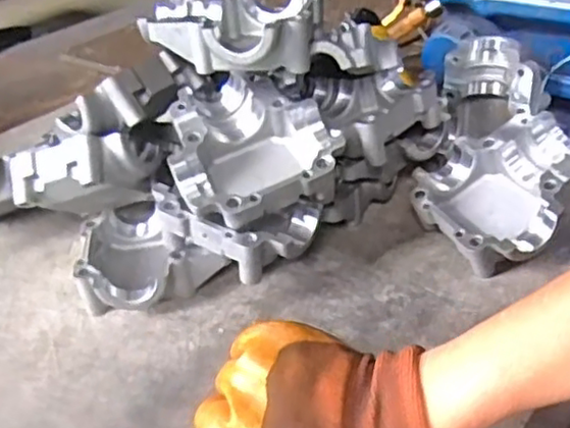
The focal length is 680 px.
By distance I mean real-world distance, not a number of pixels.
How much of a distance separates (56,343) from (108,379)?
7.2 centimetres

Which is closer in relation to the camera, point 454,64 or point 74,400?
point 74,400

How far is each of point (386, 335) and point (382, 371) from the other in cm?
17.2

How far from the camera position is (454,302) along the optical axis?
56.0 centimetres

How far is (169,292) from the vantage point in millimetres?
608

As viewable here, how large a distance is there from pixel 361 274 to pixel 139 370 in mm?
211

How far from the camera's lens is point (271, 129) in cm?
61.2

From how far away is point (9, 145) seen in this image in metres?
0.93

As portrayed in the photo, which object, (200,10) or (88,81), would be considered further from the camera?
(88,81)

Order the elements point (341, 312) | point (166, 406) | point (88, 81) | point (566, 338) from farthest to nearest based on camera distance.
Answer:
point (88, 81)
point (341, 312)
point (166, 406)
point (566, 338)

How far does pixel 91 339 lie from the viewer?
0.57 meters

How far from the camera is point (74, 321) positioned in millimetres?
597

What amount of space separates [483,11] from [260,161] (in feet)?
0.91

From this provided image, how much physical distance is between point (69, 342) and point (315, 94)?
0.35 meters

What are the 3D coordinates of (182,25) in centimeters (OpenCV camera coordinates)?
(-8.3, -15.2, 57.0)

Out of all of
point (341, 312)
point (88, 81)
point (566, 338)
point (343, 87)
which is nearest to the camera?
point (566, 338)

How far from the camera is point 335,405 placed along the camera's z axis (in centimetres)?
35.6

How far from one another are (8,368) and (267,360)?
11.34 inches

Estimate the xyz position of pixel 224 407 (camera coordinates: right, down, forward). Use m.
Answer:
(-0.033, 0.105, 0.365)

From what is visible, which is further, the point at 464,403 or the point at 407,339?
the point at 407,339

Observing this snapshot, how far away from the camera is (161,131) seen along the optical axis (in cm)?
69.8

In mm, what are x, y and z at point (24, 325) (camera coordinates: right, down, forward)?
(-227, 98, 600)

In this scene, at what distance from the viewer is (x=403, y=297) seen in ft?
1.89
